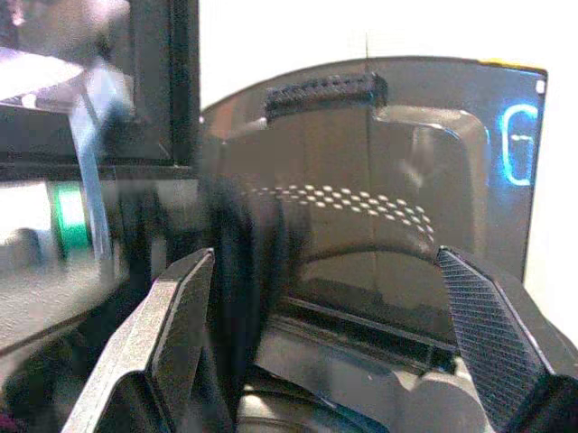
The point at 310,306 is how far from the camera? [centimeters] It's about 42.5 cm away.
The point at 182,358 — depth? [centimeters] Roughly 8.3 cm from the viewpoint.
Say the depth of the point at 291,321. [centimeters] That's 43.7 cm.
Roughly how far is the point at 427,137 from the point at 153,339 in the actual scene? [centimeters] Around 33.0 cm.
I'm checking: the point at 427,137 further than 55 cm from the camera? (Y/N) N
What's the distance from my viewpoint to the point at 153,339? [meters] Around 0.072 m.
